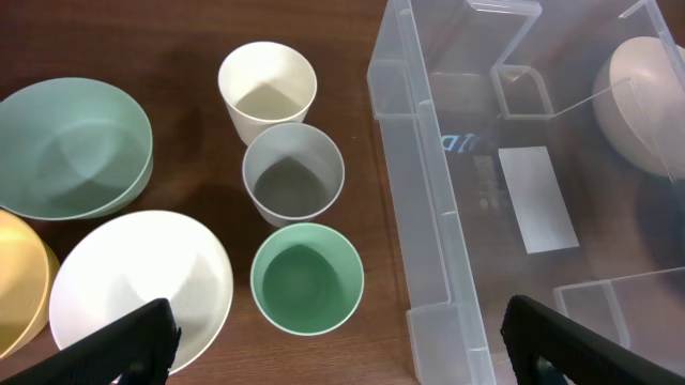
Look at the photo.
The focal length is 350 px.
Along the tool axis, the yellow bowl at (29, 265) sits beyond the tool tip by 14.7 cm.
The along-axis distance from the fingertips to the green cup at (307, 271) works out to 18.2 cm.
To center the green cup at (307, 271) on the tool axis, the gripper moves 3.3 cm left and 13.0 cm down.
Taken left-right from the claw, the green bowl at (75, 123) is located 24.2 cm left.
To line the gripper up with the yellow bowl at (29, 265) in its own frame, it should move 24.8 cm left and 9.8 cm down.
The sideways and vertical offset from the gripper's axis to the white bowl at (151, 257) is 16.1 cm left and 10.3 cm down.
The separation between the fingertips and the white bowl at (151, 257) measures 25.3 cm.
